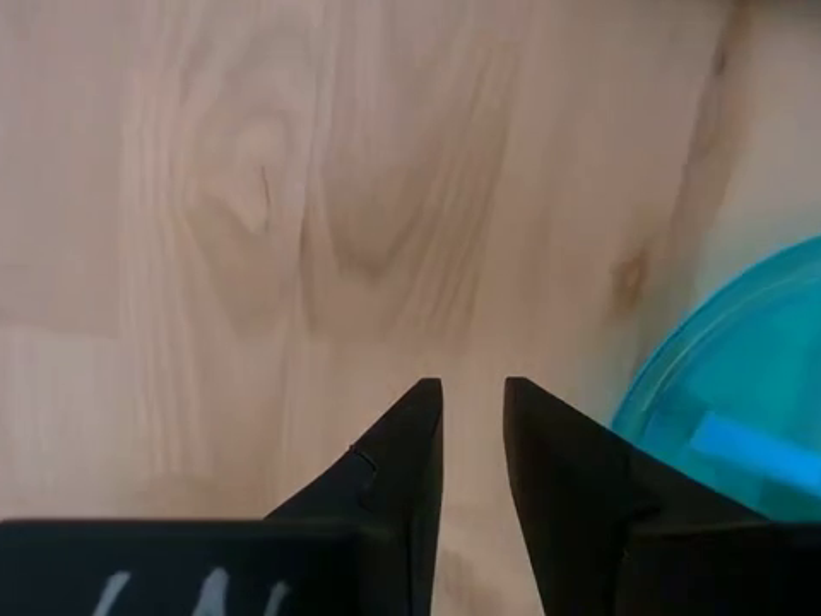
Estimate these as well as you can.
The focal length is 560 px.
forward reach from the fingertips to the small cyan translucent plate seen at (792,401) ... 37 millimeters
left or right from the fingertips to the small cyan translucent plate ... right
